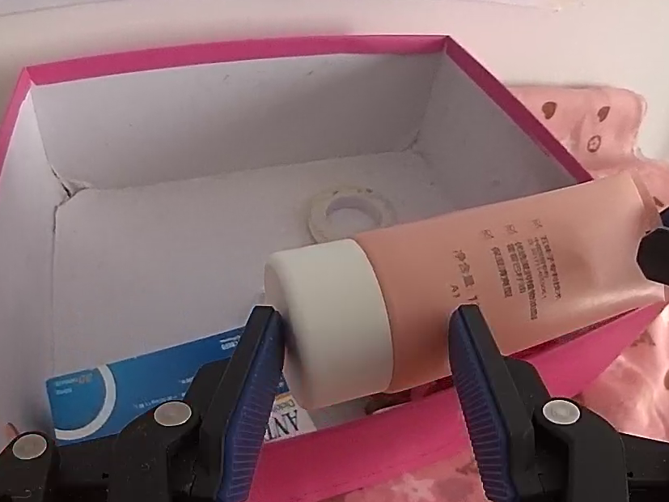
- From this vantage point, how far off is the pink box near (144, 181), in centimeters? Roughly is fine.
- 33 centimeters
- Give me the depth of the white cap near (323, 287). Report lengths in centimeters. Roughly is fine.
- 12 centimeters
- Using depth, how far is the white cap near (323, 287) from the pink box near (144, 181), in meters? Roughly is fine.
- 0.26 meters
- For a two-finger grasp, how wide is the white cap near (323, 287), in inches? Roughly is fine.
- 1 inch
